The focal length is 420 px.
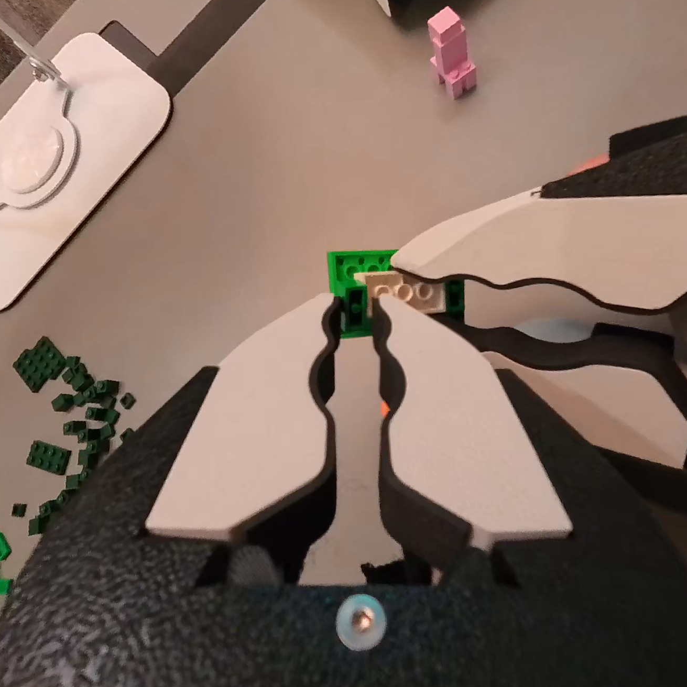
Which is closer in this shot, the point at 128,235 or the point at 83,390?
the point at 83,390

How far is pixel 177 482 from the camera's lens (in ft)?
0.23

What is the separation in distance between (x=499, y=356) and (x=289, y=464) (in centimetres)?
7.6

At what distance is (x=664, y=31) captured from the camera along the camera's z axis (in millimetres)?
214

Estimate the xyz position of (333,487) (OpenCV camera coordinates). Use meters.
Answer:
(-0.002, 0.025, 0.074)

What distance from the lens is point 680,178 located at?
0.286ft

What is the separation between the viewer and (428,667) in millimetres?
47

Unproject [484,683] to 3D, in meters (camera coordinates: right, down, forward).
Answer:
(0.015, 0.036, 0.046)

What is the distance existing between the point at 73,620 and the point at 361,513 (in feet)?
0.58

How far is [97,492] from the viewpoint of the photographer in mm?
70

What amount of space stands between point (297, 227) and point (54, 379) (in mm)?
204

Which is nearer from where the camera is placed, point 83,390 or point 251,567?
point 251,567

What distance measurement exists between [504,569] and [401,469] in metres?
0.02

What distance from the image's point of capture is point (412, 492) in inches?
2.73

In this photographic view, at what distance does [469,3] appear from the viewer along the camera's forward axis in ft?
0.84

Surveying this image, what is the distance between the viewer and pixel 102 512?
67 millimetres

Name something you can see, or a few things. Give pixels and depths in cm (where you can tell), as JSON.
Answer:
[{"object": "tan brick", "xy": [406, 292]}, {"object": "small green brick assembly", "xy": [352, 269], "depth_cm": 15.3}]
